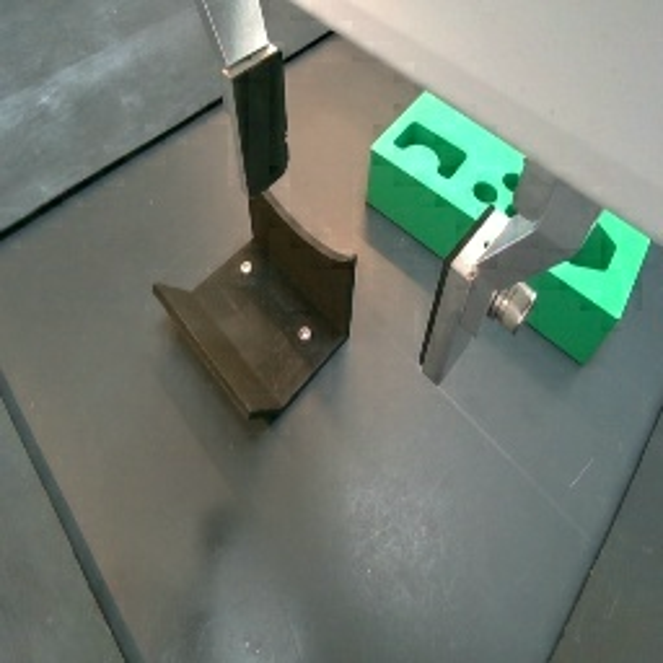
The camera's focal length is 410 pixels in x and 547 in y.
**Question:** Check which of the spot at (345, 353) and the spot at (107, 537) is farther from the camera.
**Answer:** the spot at (345, 353)

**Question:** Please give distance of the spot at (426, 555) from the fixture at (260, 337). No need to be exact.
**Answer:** 176 mm

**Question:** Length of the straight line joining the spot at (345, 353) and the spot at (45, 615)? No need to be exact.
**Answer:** 234 mm

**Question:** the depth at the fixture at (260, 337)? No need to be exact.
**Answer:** 336 mm

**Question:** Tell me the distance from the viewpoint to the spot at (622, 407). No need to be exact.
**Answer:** 318 mm

